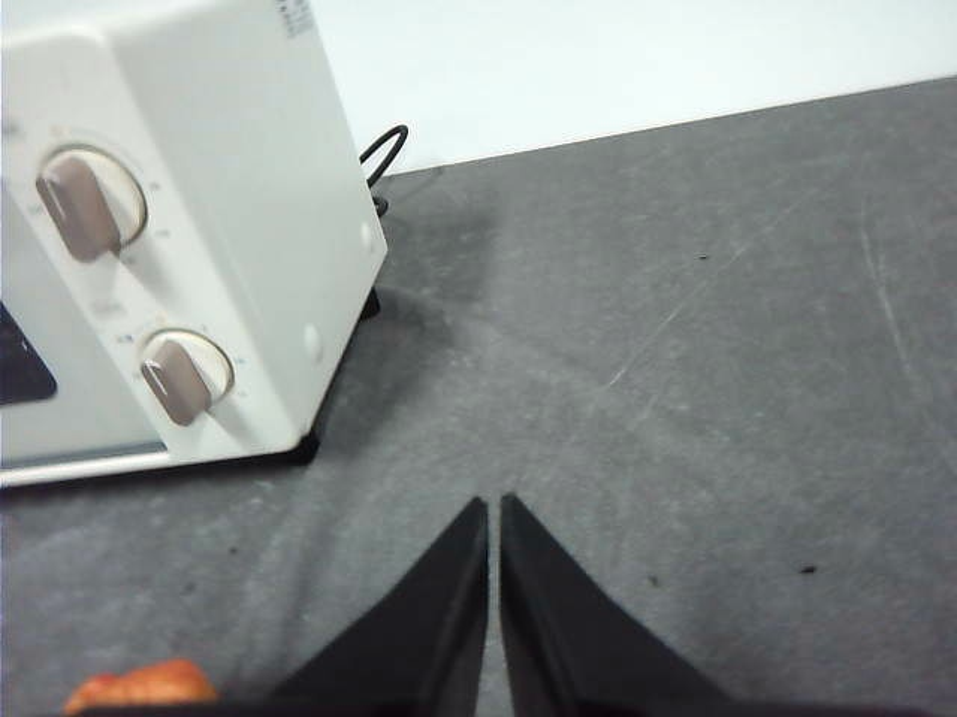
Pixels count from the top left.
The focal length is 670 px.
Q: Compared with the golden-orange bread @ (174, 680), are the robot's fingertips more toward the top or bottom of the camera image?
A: The robot's fingertips are closer to the top edge than the golden-orange bread @ (174, 680).
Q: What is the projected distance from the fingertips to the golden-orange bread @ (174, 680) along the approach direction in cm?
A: 5.5 cm.
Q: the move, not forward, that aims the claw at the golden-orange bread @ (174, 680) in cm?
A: Go 9.9 cm to the left and 9.8 cm down.
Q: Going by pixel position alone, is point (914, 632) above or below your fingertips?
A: Point (914, 632) appears below the fingertips in the photo.
